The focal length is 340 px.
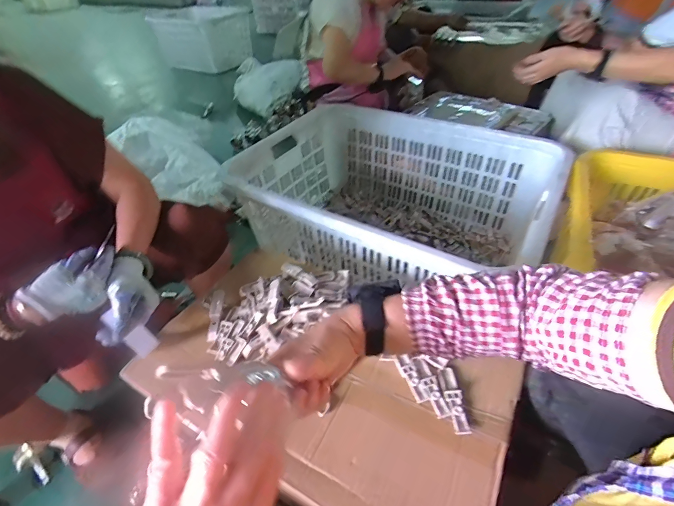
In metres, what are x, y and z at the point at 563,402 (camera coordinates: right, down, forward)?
(0.281, 0.185, 0.417)

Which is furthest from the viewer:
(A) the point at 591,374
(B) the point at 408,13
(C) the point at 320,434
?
(B) the point at 408,13

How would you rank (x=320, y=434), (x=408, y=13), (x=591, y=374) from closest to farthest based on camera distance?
(x=591, y=374) < (x=320, y=434) < (x=408, y=13)

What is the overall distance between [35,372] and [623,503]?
0.872m

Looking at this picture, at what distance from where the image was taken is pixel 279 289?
643mm

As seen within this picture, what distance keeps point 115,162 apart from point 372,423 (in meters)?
0.687

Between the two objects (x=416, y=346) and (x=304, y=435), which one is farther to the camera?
(x=304, y=435)

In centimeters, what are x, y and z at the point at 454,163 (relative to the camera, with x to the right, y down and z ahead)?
(37.2, -28.4, 107.0)

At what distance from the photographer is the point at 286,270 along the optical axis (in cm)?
70.9

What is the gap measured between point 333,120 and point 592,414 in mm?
1077

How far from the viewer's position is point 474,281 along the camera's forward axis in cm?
35.0

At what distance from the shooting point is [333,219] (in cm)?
72.5

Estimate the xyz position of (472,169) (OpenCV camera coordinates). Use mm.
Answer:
(423, -259, 1049)

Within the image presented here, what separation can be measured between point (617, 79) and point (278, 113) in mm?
1564

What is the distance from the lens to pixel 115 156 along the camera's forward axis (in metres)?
0.684

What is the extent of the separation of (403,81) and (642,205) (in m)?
0.790

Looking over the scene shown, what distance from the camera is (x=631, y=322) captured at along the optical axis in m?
0.241

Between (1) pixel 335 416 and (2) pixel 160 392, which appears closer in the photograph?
(1) pixel 335 416

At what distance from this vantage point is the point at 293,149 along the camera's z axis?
3.726ft

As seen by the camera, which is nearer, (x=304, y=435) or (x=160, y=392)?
(x=304, y=435)

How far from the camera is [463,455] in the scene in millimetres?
447

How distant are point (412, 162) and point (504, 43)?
1.177 meters

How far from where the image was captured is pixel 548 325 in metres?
0.303
